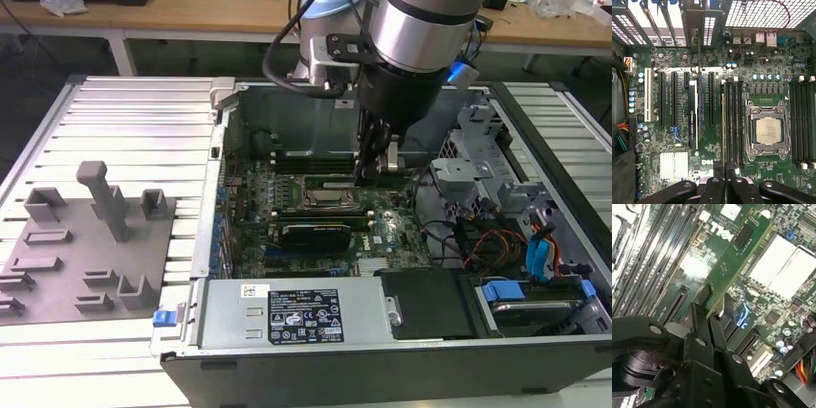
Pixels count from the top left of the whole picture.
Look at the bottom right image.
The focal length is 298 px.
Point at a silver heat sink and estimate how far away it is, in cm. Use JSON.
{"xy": [779, 262], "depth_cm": 24.7}
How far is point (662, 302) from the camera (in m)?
0.288
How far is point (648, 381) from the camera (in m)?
0.112
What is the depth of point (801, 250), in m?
0.244
